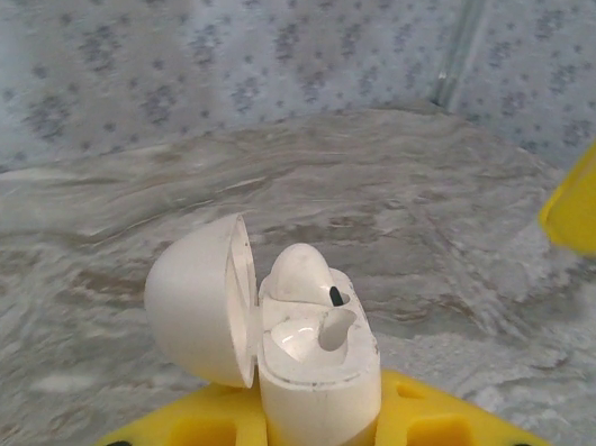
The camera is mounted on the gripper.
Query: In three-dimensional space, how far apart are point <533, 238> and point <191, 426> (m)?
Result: About 0.492 m.
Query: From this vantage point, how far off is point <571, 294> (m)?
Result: About 0.408 m.
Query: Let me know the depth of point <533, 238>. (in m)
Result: About 0.477 m.
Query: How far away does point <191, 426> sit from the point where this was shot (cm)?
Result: About 7.0 cm.
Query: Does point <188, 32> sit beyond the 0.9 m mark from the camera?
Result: No.
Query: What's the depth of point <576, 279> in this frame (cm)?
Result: About 43.0 cm.
